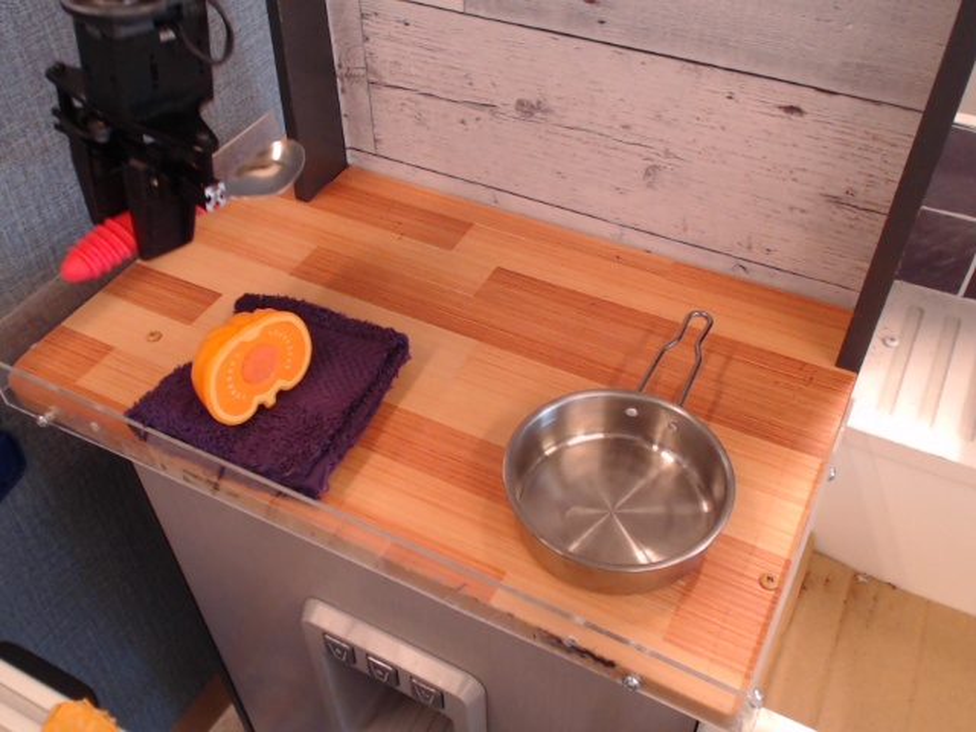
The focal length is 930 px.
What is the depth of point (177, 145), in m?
0.37
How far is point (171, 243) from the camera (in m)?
0.42
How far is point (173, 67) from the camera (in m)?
0.38
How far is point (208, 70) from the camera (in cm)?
39.7
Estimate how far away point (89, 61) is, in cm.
37.3
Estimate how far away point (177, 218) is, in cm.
41.3
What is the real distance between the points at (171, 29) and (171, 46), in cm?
0.7
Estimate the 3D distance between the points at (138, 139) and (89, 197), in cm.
3.8
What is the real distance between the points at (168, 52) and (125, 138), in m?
0.05
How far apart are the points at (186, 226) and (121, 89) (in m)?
0.07
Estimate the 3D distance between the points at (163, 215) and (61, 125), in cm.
6.8
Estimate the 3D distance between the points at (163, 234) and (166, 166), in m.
0.04
